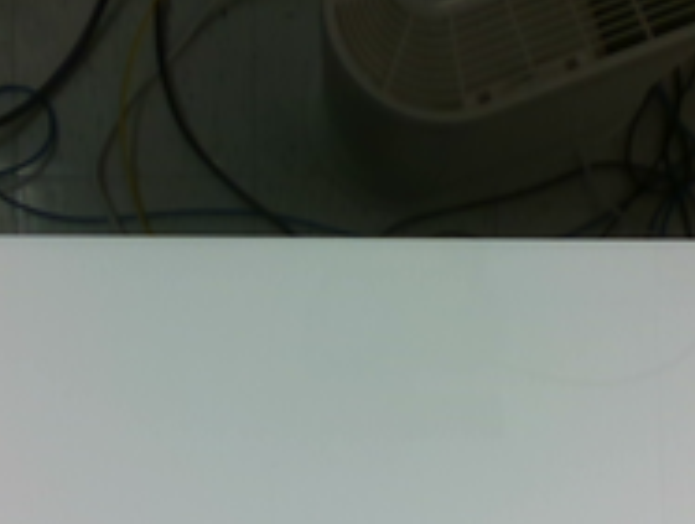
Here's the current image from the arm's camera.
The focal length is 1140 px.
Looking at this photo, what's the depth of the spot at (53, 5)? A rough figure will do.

About 145cm.

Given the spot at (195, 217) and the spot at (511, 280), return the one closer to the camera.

The spot at (511, 280).

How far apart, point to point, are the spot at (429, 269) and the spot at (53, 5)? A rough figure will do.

About 113cm.

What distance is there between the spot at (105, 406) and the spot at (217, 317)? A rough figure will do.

About 6cm.

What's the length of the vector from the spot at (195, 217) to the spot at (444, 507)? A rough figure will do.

About 102cm.

